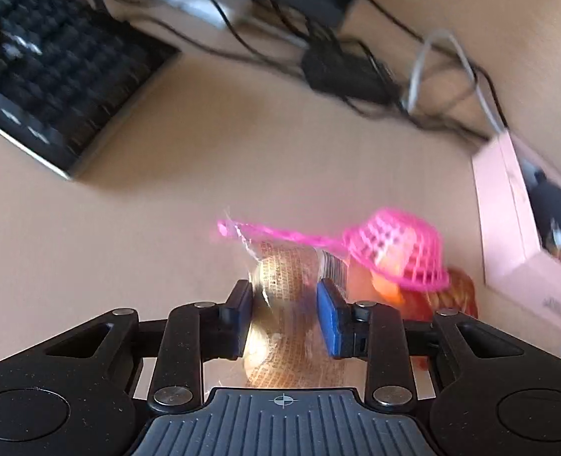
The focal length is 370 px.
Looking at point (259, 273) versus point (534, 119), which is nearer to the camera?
point (259, 273)

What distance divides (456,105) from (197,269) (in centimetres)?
39.5

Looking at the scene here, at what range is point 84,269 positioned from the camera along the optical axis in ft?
0.604

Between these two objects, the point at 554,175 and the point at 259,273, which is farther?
the point at 554,175

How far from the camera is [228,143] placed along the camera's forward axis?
27.8 centimetres

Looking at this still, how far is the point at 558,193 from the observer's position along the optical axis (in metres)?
0.372

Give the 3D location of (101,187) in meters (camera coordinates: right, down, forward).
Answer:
(-0.112, -0.024, 0.214)

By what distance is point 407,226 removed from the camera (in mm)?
240

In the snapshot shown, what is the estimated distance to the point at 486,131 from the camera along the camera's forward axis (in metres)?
0.441

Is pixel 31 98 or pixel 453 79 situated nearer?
pixel 31 98

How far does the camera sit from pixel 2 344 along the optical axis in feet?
0.468

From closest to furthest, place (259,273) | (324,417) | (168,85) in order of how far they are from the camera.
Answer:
(324,417), (259,273), (168,85)

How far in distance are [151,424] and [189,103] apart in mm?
270

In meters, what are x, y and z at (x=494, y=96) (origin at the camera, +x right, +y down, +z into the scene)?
(0.273, -0.161, 0.396)

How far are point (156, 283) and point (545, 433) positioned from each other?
0.192m

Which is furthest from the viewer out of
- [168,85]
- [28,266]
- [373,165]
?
[373,165]

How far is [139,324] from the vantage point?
93 millimetres

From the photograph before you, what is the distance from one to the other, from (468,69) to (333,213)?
272mm

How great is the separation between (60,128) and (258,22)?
0.296 meters

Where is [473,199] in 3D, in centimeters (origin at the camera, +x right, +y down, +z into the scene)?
(22.1, -2.9, 38.5)

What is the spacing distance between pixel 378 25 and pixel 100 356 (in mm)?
439

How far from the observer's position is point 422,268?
232mm

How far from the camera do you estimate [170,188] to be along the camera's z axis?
0.235m
